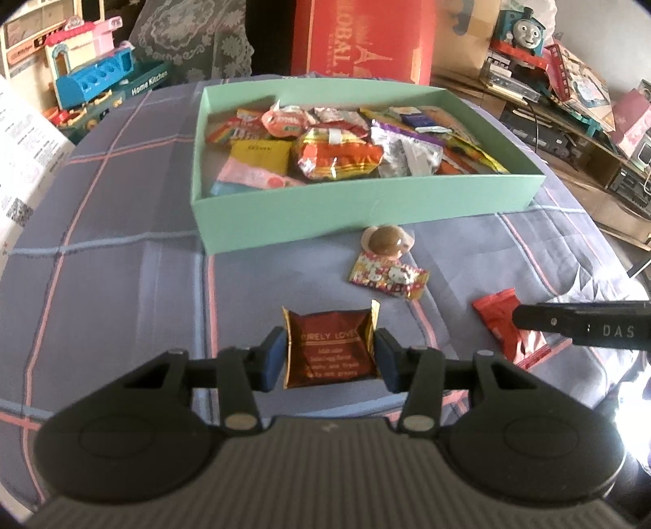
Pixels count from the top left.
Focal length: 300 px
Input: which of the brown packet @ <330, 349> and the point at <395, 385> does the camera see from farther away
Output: The brown packet @ <330, 349>
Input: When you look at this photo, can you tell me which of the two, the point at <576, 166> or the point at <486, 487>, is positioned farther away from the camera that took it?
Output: The point at <576, 166>
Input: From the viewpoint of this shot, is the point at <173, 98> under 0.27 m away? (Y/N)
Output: N
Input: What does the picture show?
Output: A black gripper is around a brown wrapped sweet on a checked cloth, with a green box of assorted wrapped sweets behind it and toys in the background.
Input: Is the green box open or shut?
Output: Open
